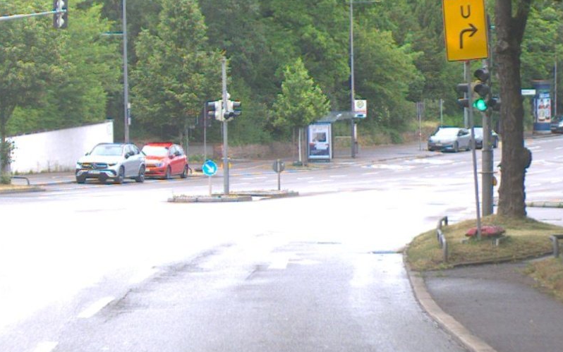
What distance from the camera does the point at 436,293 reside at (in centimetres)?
2656

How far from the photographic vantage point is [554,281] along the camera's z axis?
27.8 metres

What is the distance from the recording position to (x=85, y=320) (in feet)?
73.2

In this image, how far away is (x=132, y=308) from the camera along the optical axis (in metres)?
24.5
